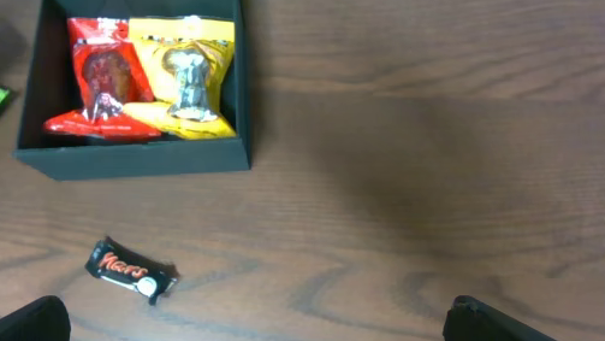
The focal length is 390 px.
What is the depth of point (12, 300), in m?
0.371
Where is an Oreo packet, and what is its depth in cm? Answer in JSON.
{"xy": [117, 265], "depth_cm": 35.5}
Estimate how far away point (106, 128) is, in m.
0.363
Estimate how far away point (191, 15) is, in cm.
42.0
